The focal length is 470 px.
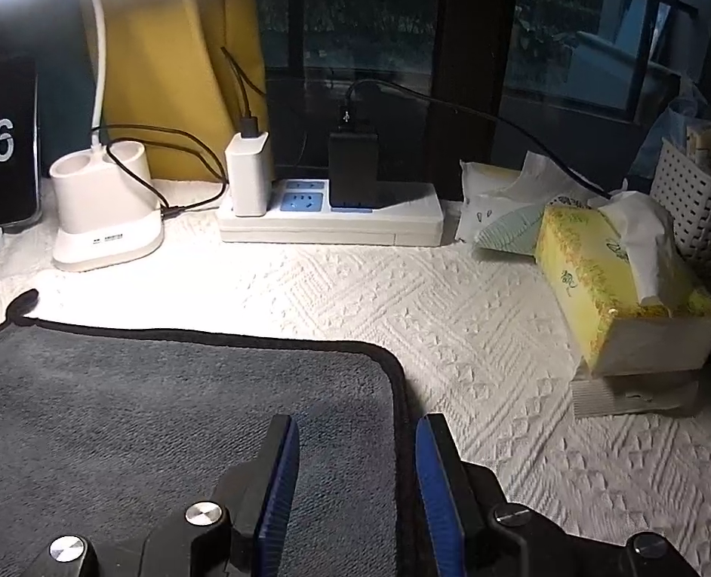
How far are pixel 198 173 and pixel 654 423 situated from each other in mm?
444

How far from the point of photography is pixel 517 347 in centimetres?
30.3

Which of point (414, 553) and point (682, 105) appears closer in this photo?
point (414, 553)

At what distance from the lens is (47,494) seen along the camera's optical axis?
184 millimetres

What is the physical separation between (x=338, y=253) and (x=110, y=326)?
0.615ft

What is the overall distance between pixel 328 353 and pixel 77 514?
172 mm

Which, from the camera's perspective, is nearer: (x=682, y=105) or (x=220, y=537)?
(x=220, y=537)

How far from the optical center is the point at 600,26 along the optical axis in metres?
1.99

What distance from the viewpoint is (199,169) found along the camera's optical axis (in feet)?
1.42

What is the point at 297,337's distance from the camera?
0.990 ft

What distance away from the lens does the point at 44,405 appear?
0.23 meters

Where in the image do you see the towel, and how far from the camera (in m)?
[152, 431], 0.224 m

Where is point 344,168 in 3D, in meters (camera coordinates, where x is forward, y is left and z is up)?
(0.366, 0.009, 0.097)

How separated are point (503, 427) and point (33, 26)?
55.1 centimetres

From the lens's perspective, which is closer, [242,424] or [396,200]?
[242,424]

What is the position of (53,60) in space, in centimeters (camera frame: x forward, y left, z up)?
(36.6, 31.2, 23.9)

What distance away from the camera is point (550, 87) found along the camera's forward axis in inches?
88.30

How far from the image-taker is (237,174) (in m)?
0.35
